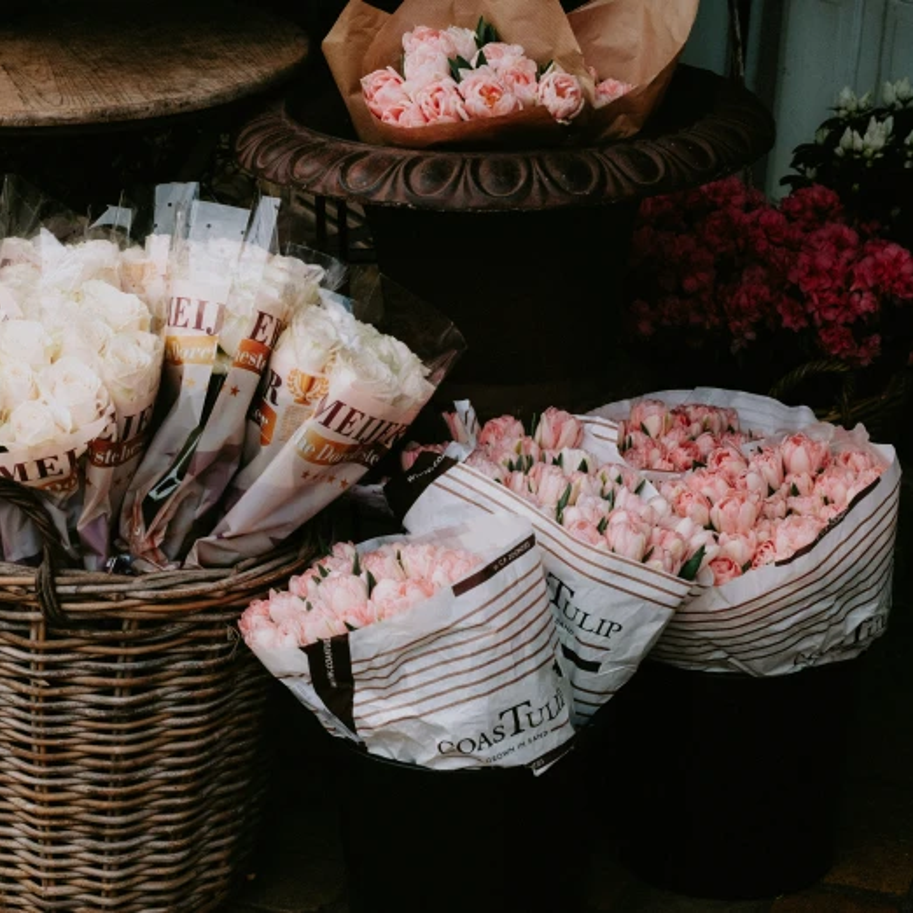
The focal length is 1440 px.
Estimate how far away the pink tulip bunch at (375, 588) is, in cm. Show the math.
Opposite edges: (239, 630), (468, 551)
Real span ~ 33.9 cm
Apparent span = sqrt((468 - 239)**2 + (630 - 551)**2) = 242 px
Depth = focal length * real span / apparent span = 1440 * 33.9 / 242 = 201.7 cm
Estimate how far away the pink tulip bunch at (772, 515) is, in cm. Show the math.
Opposite edges: (678, 514), (863, 427)
Real span ~ 31.9 cm
Apparent span = sqrt((863 - 678)**2 + (514 - 427)**2) = 204 px
Depth = focal length * real span / apparent span = 1440 * 31.9 / 204 = 225.2 cm
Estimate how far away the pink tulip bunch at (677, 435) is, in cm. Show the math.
Opposite edges: (621, 429), (748, 440)
Real span ~ 22.3 cm
Apparent span = sqrt((748 - 621)**2 + (440 - 429)**2) = 127 px
Depth = focal length * real span / apparent span = 1440 * 22.3 / 127 = 252.9 cm
